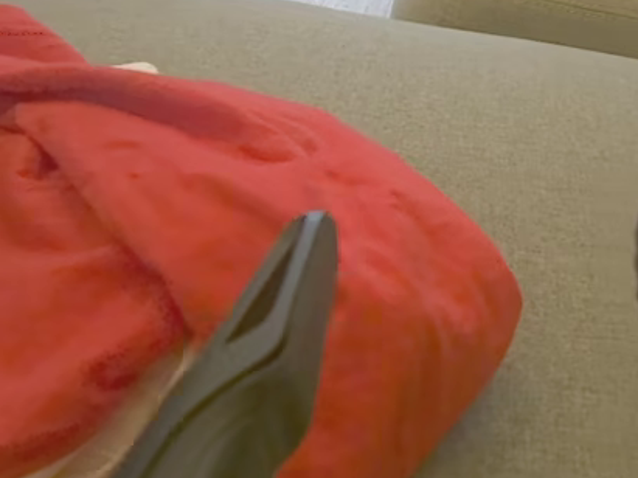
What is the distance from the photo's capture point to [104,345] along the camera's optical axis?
0.183 metres

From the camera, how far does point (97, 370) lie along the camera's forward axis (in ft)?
0.591

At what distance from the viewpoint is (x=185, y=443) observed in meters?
0.085

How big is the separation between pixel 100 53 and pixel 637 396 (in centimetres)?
28.6

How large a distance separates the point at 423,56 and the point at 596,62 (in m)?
0.106

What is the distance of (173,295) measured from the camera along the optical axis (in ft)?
0.613

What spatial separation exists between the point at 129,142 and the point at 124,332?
61mm

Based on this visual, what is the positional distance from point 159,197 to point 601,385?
0.459ft

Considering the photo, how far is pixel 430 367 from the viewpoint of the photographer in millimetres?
185

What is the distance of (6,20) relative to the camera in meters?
0.311

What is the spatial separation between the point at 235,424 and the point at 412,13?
24.42 inches

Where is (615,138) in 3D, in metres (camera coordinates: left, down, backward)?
(-0.138, -0.046, -0.335)

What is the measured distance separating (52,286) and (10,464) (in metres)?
0.048

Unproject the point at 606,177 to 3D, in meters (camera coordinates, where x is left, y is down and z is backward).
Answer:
(-0.122, -0.025, -0.308)

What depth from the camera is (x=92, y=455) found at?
0.182 m

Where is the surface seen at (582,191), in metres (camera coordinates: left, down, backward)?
(-0.108, -0.019, -0.300)

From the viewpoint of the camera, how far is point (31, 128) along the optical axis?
0.821 feet

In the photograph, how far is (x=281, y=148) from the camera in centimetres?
21.3
